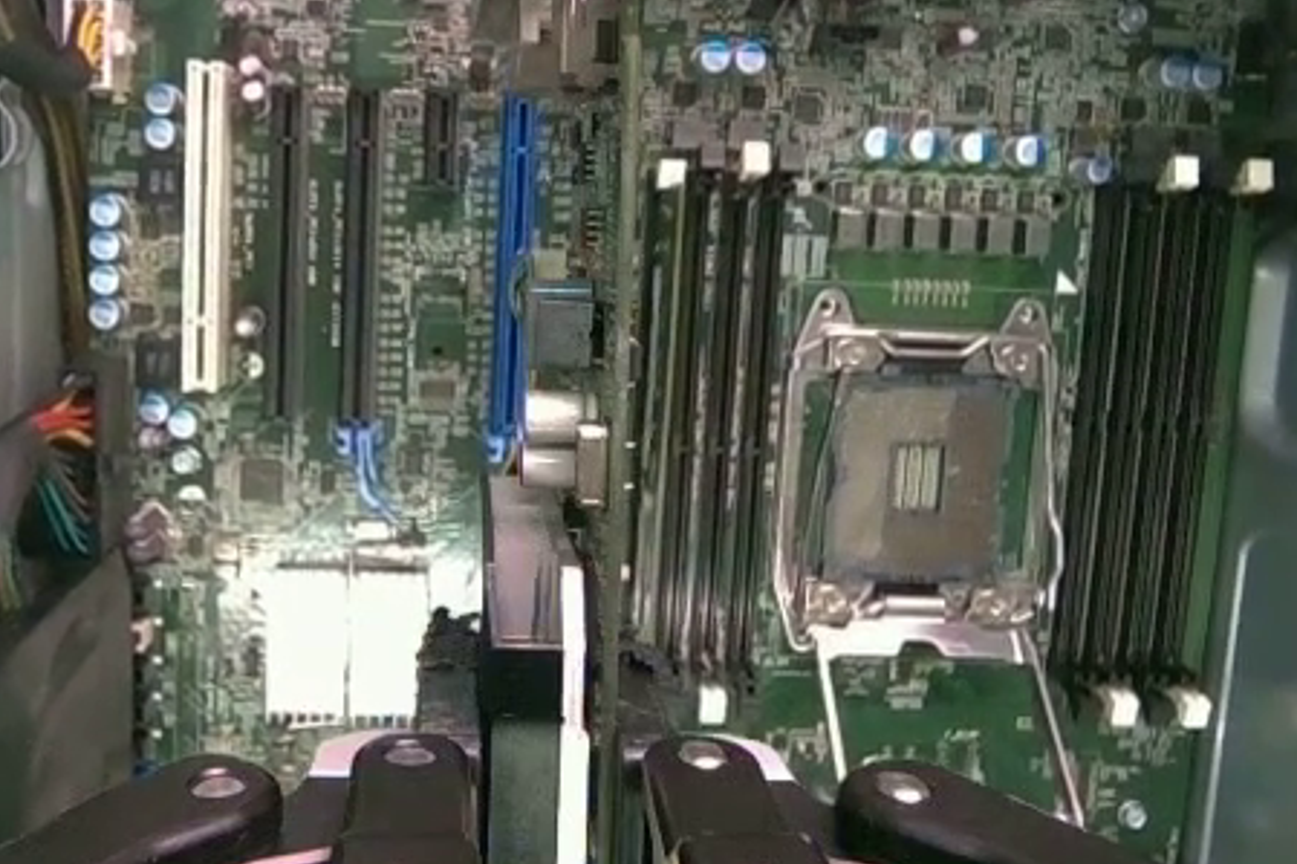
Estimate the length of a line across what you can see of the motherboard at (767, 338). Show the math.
Real size ≈ 30.8 cm
Endpoints: (90, 278), (1212, 379)
Size in pixels = √((1212 - 90)² + (379 - 278)²) = 1127 px
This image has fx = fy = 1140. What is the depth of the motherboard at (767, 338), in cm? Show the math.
Depth = focal length · real size / size in pixels = 1140 · 30.8 / 1127 = 31.2 cm
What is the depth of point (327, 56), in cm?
30.3
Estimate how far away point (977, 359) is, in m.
0.31
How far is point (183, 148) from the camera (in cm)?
30.0
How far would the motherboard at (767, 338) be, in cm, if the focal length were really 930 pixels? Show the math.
Depth = focal length · real size / size in pixels = 930 · 30.8 / 1127 = 25.4 cm
